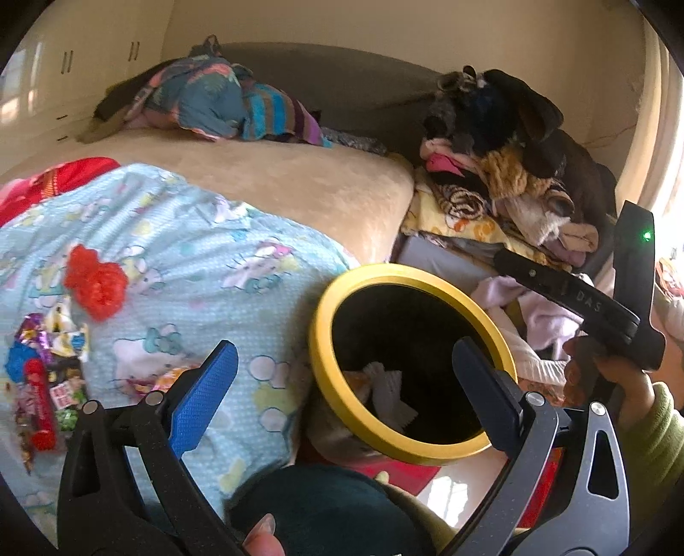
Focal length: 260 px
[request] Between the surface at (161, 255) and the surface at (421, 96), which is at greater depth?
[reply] The surface at (421, 96)
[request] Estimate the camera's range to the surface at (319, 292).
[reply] About 12.9 inches
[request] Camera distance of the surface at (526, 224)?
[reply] About 30.4 inches
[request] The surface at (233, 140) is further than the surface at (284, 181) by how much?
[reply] About 10.9 inches
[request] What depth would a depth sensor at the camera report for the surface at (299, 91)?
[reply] About 52.6 inches
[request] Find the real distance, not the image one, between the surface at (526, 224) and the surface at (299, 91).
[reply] About 56.8 inches
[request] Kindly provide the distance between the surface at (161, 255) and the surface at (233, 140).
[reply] About 33.1 inches
